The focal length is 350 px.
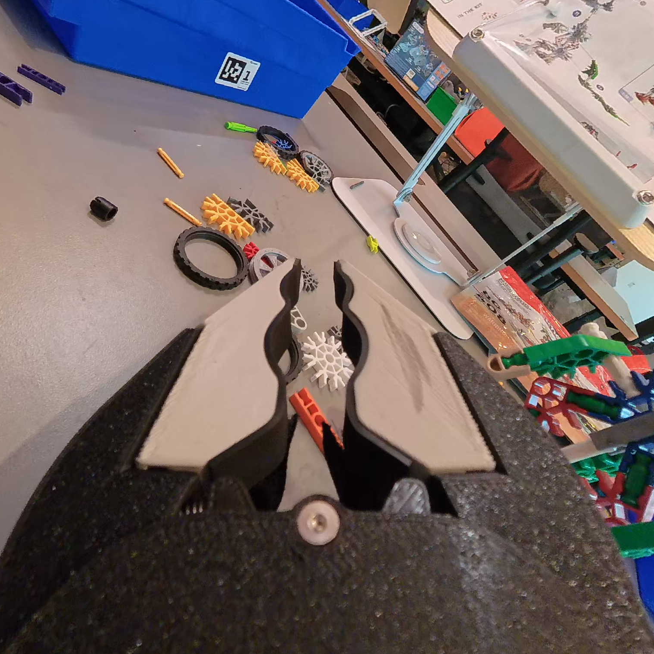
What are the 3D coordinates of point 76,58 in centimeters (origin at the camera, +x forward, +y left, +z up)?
(22.5, 17.5, 18.8)

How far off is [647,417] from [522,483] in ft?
0.305

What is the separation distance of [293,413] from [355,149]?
0.440 metres

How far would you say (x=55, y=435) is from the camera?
0.122 meters

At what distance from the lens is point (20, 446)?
11.6 cm

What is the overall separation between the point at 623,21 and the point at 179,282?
1.422 ft

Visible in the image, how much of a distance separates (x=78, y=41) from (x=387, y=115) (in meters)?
1.912

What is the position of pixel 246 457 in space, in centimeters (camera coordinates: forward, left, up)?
(6.8, 1.5, -2.4)

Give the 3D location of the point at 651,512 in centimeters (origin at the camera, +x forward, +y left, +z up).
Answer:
(11.7, -10.2, -5.7)

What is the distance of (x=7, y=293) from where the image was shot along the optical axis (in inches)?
5.28

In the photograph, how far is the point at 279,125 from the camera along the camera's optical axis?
374 millimetres

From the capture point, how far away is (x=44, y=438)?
0.395ft

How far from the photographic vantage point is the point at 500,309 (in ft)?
1.493

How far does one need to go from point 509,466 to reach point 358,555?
0.033m

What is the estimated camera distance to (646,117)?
283 mm

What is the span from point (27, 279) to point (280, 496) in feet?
0.465

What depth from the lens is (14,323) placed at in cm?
13.1

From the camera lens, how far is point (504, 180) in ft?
4.478
